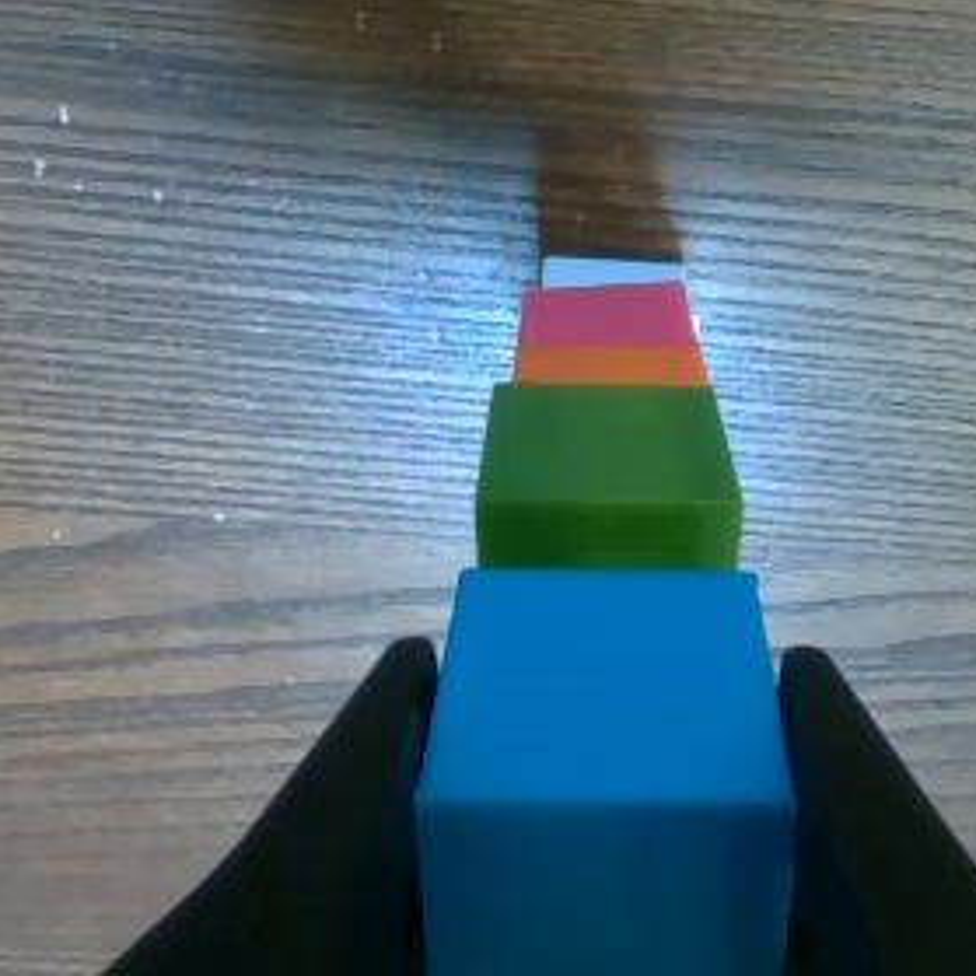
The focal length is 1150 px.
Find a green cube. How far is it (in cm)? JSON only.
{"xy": [610, 474], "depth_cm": 11.8}
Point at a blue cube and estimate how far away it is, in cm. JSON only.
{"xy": [610, 778], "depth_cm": 8.1}
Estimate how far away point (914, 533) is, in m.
0.232
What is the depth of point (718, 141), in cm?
20.2
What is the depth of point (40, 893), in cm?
26.3
